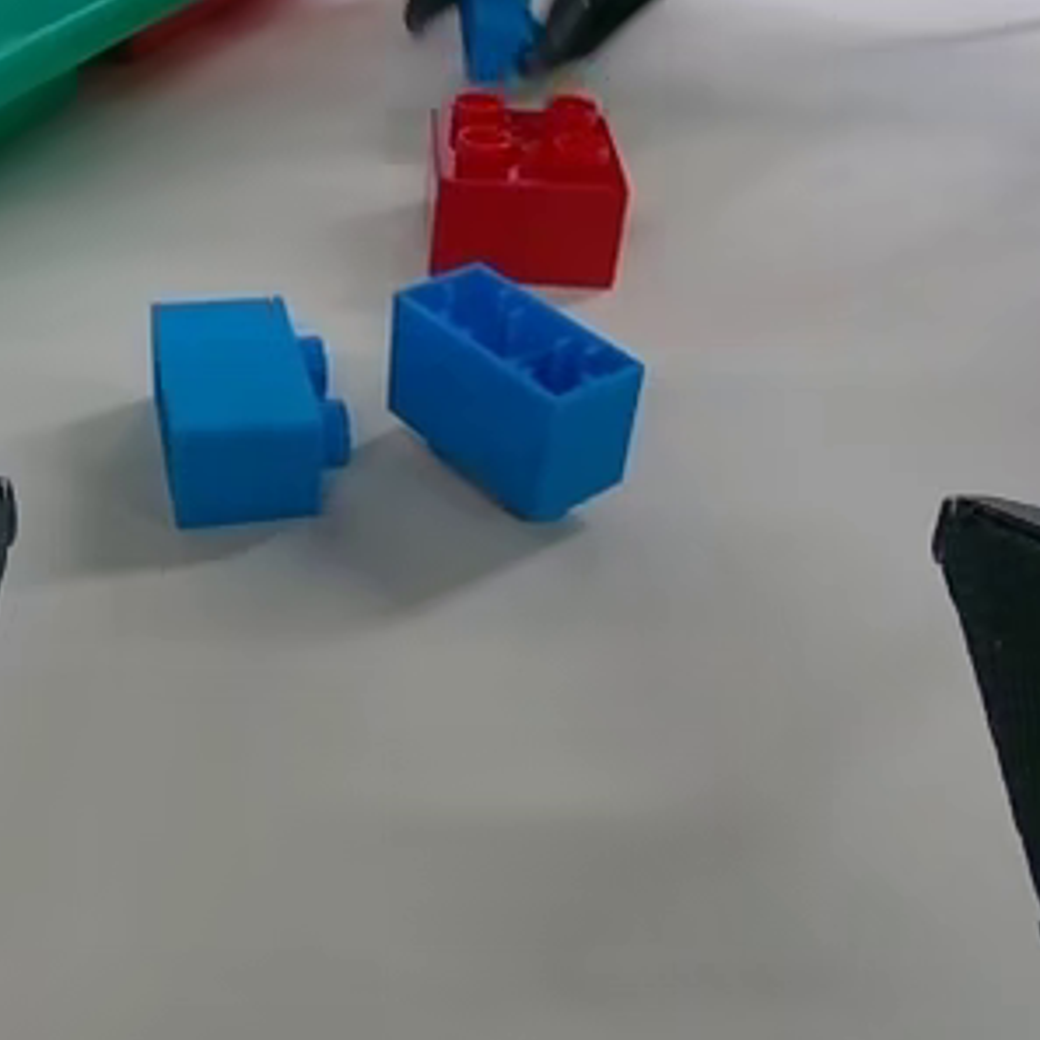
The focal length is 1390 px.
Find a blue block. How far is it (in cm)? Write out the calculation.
Location: (520, 393)
Edges: (393, 321), (624, 467)
Size in pixels = √((624 - 393)² + (467 - 321)²) = 273 px
Physical size ≈ 3.7 cm
Distance from the camera = focal length × physical size / size in pixels = 1390 × 3.7 / 273 = 18.8 cm
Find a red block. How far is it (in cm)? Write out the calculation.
Location: (530, 183)
Edges: (436, 185), (629, 194)
Size in pixels = √((629 - 436)² + (194 - 185)²) = 193 px
Physical size ≈ 3.2 cm
Distance from the camera = focal length × physical size / size in pixels = 1390 × 3.2 / 193 = 23.0 cm
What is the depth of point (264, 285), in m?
0.235
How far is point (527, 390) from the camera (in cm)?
17.5
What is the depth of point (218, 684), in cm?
16.2
